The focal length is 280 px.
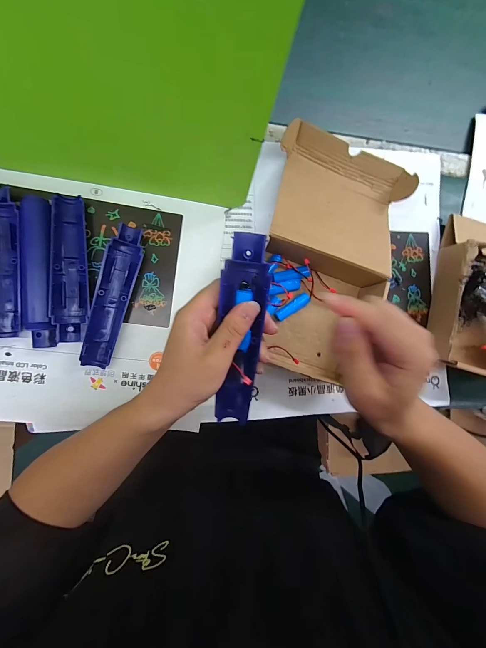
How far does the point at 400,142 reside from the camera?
0.412 metres

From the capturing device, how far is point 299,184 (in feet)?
1.193

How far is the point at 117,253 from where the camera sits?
1.095ft

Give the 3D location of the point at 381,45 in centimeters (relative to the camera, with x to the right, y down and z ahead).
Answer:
(20.2, -40.6, 40.8)

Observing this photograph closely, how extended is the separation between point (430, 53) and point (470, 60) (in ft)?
0.220

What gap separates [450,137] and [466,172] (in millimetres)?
60

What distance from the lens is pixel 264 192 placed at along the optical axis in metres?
0.373

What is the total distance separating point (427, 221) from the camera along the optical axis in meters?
0.415

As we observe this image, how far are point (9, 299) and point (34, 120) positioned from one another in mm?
315

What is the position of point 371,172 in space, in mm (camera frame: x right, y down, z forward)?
(178, -209, 388)

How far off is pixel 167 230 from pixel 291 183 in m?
0.171

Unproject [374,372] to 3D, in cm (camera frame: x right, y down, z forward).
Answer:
(9.3, 3.5, 19.8)

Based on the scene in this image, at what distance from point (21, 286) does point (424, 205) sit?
541 mm

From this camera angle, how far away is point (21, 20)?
1.209 ft

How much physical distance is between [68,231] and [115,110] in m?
0.318

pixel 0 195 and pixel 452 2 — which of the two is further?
pixel 452 2

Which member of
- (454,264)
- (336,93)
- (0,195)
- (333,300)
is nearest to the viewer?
(333,300)

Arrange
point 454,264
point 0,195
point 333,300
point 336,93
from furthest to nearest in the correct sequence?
point 336,93 → point 454,264 → point 0,195 → point 333,300

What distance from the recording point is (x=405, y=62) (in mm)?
417

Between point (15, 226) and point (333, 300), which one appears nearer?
point (333, 300)

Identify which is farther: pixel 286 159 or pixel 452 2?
pixel 452 2

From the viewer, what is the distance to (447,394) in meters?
0.404

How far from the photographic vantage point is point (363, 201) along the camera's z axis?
384mm
